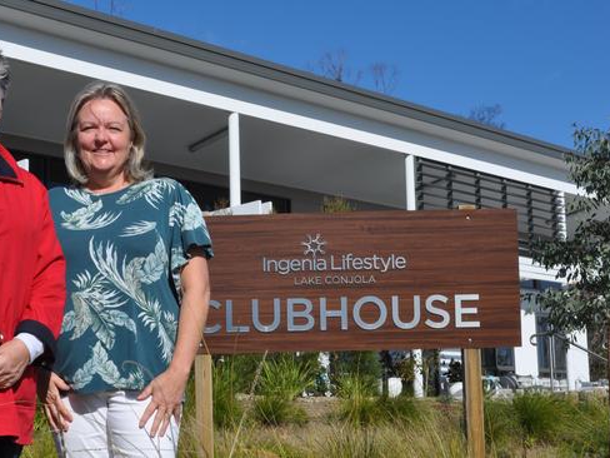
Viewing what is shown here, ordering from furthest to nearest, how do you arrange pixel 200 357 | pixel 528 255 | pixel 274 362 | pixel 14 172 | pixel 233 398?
pixel 528 255 > pixel 274 362 > pixel 233 398 > pixel 200 357 > pixel 14 172

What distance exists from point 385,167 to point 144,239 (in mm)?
13993

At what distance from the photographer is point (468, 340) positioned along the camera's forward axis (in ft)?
20.8

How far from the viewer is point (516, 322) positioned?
6.31 meters

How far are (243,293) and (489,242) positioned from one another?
66.2 inches

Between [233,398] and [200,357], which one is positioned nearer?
[200,357]

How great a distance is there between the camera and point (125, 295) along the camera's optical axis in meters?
2.69

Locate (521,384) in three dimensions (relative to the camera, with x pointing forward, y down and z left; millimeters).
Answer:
(15857, 2567, -3575)

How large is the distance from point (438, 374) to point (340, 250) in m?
8.59

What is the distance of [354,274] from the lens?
6.45m

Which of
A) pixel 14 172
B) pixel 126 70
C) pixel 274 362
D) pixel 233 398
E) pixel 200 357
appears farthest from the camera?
pixel 126 70

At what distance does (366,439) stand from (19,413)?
134 inches

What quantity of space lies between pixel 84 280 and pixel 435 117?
12380 mm

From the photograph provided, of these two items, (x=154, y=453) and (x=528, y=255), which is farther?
(x=528, y=255)

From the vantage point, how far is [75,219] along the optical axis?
277 centimetres

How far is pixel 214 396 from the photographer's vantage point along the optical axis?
758 cm

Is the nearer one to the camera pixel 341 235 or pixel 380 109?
pixel 341 235

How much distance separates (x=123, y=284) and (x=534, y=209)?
15786 millimetres

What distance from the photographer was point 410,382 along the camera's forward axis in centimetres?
1340

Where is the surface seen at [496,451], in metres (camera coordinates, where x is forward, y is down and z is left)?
(6.88, 1.59, -1.37)

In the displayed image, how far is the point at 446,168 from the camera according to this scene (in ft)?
50.5

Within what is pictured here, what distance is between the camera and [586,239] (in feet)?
25.5

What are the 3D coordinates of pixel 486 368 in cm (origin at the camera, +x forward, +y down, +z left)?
(1981, 287, -375)
